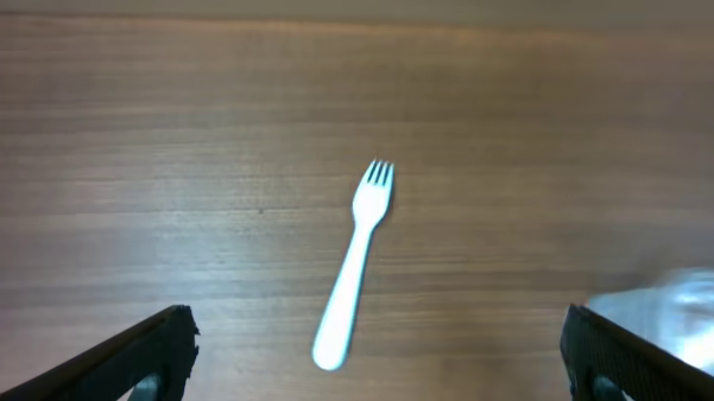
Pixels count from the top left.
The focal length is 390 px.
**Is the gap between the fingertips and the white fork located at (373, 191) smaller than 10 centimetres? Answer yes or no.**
no

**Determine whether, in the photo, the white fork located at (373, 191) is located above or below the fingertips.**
above

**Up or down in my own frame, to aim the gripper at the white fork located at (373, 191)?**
down

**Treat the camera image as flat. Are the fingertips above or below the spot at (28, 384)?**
above

